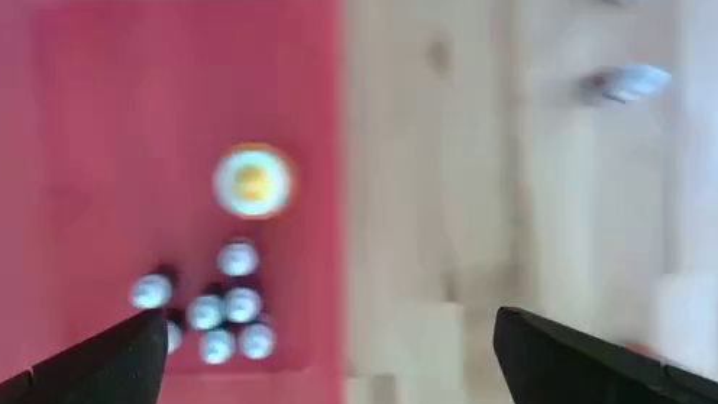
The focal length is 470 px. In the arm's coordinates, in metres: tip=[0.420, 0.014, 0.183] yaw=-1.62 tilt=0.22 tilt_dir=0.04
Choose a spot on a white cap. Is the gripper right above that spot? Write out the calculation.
White cap: pixel (151, 291)
Going straight down, the gripper lands at: (322, 244)
Error right in the image ≈ -0.096 m
Error up in the image ≈ -0.022 m
Image right, in the arm's axes = (cos(yaw), sin(yaw)) = (cos(-1.62), sin(-1.62)) = (-0.049, -0.999)
Image up, in the arm's axes = (-sin(yaw), cos(yaw)) = (0.999, -0.049)
Move = error right × image right + error up × image up = -0.096 × (-0.049, -0.999) + (-0.022) × (0.999, -0.049) = (-0.017, 0.097) m
New position = tip + move = (0.420, 0.014) + (-0.017, 0.097) = (0.403, 0.111) m
Length of the move = √((-0.017)² + 0.097²) = 0.098 m
Lined up (within 0.02 m)? 0.098 ≥ 0.02, so no
